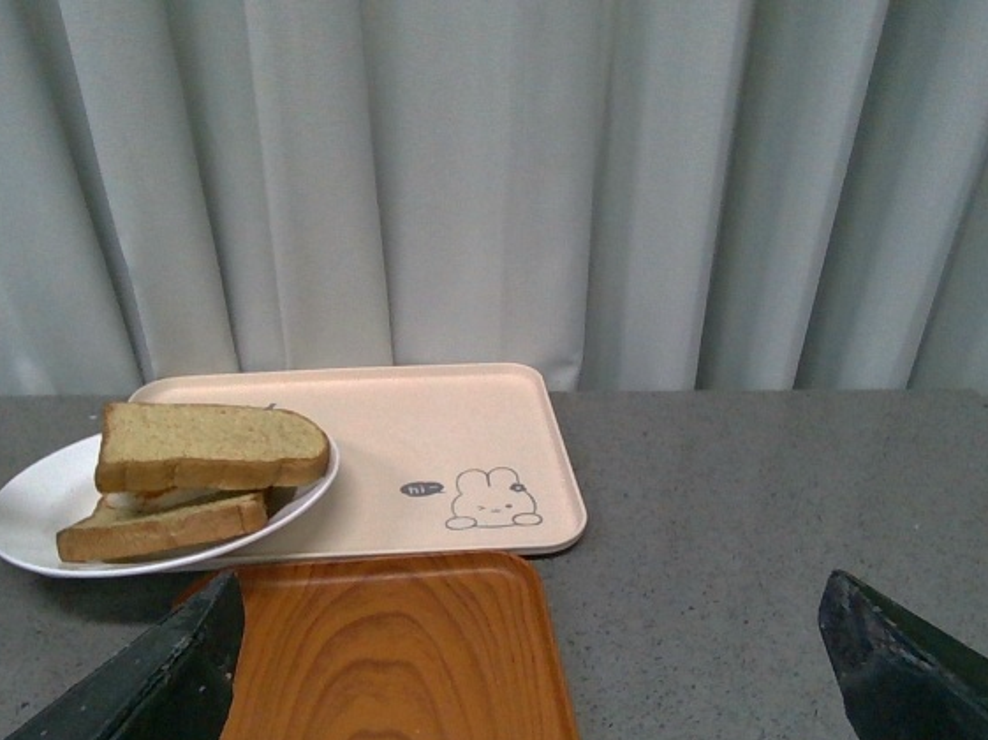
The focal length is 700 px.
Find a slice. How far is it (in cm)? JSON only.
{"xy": [155, 448], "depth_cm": 43.4}
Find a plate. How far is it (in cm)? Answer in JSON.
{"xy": [50, 494], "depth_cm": 49.7}
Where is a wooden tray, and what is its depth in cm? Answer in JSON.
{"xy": [402, 712], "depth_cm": 36.2}
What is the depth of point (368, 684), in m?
0.377
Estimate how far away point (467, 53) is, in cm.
52.8
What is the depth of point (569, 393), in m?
0.664
